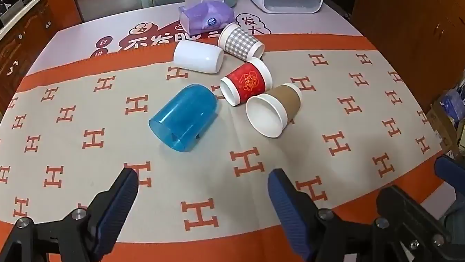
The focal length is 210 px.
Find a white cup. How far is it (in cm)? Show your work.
Pixel: (195, 56)
Edges: (195, 70), (201, 42)
Apparent span = √((201 - 195)² + (70 - 42)²) = 29 px
Real span ≈ 6.4 cm
Depth = focal length · real span / apparent span = 210 · 6.4 / 29 = 46.3 cm
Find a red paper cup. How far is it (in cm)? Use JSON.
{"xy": [251, 79], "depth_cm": 38.5}
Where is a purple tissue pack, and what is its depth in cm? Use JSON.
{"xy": [210, 15], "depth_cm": 57.2}
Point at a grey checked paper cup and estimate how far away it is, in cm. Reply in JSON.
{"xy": [235, 40], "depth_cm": 47.0}
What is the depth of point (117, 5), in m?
0.777
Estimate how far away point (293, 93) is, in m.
0.358
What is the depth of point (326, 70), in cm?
48.0
